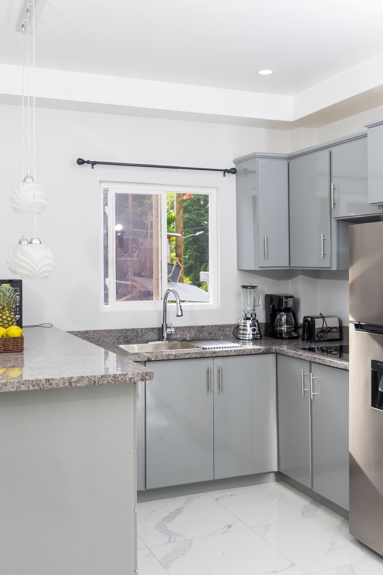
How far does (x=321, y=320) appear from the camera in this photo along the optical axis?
3.71 m

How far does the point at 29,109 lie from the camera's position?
328 cm

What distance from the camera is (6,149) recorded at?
340cm

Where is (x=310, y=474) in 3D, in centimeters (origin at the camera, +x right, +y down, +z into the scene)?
(70, 110, 319)

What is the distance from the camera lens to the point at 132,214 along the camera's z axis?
3.81 m

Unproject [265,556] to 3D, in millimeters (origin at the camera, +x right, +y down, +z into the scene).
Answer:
(364, 1314, 2648)

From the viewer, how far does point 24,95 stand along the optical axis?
327 cm

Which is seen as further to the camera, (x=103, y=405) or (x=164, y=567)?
(x=164, y=567)

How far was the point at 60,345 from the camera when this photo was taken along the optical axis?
256cm

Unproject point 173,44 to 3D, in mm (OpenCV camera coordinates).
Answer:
(-97, -1316, 2917)

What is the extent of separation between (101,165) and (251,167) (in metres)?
1.04

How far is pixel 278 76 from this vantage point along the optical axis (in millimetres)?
3414

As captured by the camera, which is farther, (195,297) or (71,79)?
(195,297)

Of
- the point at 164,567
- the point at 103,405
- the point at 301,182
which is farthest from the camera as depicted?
the point at 301,182

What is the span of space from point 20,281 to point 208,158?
1.62 m

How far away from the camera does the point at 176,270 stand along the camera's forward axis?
13.0 feet

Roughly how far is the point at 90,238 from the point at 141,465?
1494mm

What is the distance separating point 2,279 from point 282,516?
7.03ft

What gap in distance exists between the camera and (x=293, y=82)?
3542 mm

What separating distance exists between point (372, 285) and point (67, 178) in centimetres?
210

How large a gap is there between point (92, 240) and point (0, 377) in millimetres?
2003

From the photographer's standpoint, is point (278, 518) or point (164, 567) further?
point (278, 518)

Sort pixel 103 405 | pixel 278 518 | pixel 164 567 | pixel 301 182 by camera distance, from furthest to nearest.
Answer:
pixel 301 182
pixel 278 518
pixel 164 567
pixel 103 405
